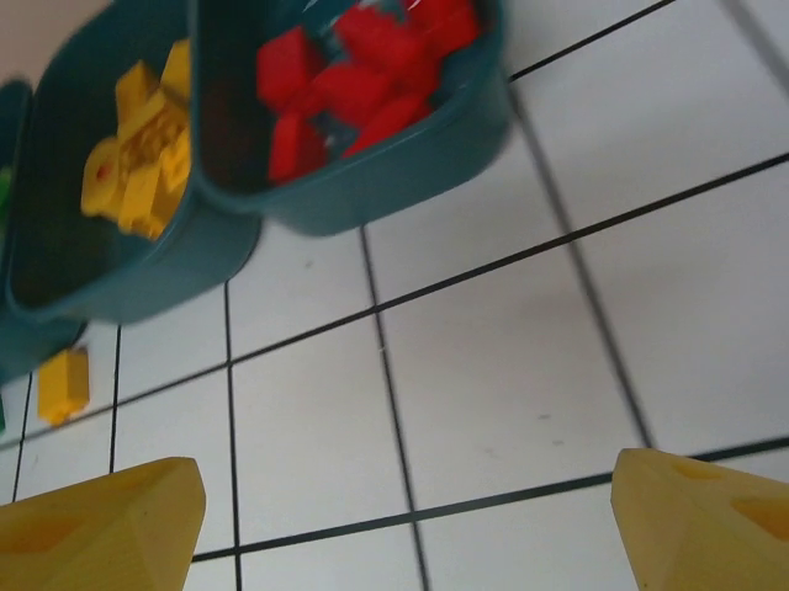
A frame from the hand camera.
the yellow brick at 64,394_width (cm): 3.6
